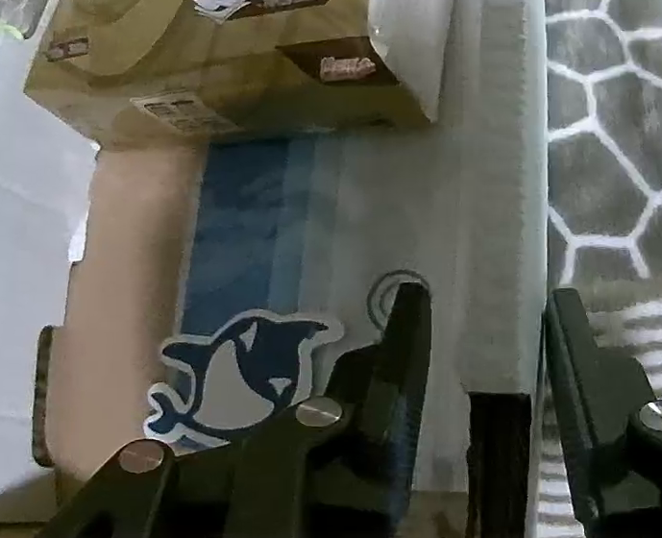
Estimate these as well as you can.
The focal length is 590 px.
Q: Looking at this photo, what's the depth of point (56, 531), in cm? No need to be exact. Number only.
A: 7
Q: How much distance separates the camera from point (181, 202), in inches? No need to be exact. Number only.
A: 8
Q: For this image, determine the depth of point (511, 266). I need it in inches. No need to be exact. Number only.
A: 4
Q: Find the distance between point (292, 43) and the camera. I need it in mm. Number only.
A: 123
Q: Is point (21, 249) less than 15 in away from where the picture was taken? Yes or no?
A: yes
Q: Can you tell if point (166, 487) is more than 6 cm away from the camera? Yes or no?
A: yes
